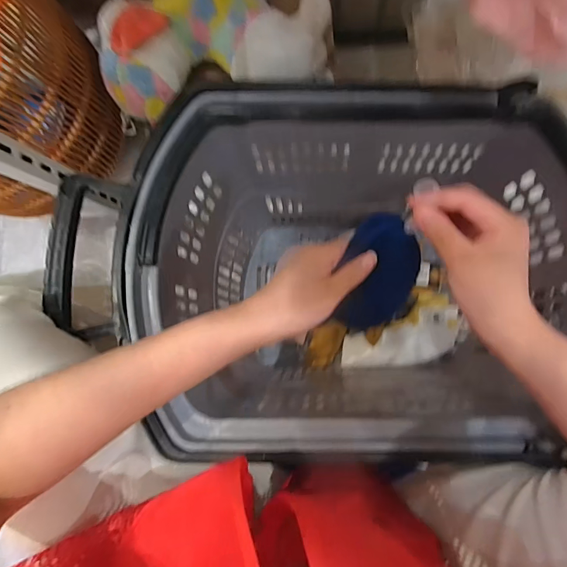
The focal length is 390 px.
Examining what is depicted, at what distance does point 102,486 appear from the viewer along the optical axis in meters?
0.33

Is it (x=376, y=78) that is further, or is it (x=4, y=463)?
(x=376, y=78)

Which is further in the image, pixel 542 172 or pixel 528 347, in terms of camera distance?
pixel 542 172

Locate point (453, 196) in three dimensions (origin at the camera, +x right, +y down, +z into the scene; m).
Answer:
(0.119, -0.060, 0.259)

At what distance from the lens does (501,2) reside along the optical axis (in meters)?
0.23

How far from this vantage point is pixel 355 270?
30.6 centimetres

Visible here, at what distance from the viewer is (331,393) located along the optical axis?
0.63m

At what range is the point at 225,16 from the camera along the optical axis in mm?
444

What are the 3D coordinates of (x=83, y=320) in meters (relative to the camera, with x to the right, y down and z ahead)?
(-0.207, 0.038, 0.426)

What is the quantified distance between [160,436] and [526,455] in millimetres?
332

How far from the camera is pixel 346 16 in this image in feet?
2.02

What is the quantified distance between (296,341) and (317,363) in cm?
5.6

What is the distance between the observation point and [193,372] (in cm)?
28.6

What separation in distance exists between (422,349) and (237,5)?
1.832 feet

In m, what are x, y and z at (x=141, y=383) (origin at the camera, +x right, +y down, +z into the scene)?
(-0.094, 0.067, 0.271)

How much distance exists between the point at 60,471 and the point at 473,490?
34.7 centimetres

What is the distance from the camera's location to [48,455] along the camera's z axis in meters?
0.27

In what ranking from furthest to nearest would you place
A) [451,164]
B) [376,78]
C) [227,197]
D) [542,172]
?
[376,78] > [227,197] > [451,164] > [542,172]

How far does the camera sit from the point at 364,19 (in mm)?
615

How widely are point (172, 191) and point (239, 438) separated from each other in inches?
10.01

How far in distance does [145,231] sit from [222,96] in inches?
6.33

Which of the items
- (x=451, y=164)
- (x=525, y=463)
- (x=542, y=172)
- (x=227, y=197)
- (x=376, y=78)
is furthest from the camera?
(x=376, y=78)

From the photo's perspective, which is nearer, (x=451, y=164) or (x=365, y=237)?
(x=365, y=237)
